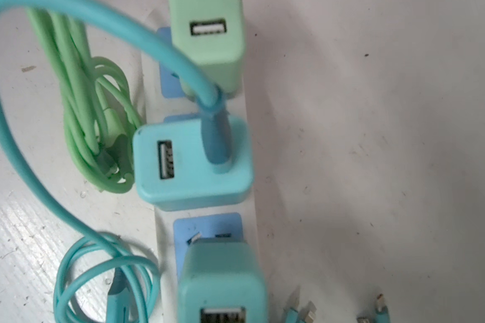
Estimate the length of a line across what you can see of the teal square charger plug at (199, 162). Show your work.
Physical size ~ 3.9 cm
Endpoints: (134, 169), (252, 158)
Size in the image = sqrt((252 - 134)**2 + (169 - 158)**2) = 119 px
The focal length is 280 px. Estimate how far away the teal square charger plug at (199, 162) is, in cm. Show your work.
Distance from the camera = focal length * physical size / size in the image = 280 * 3.9 / 119 = 9.2 cm
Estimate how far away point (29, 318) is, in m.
0.160
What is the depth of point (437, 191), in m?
0.175
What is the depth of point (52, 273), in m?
0.162
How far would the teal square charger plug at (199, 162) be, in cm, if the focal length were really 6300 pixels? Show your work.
Distance from the camera = focal length * physical size / size in the image = 6300 * 3.9 / 119 = 206.5 cm
